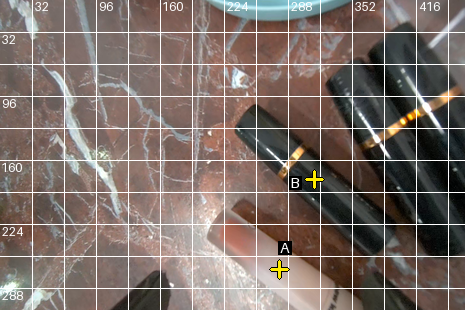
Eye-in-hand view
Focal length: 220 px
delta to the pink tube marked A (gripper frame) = 0.007 m right, then 0.000 m up, then 0.005 m forward.
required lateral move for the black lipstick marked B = Right.
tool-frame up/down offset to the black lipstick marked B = 0.038 m up.
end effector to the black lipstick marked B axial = 0.017 m.
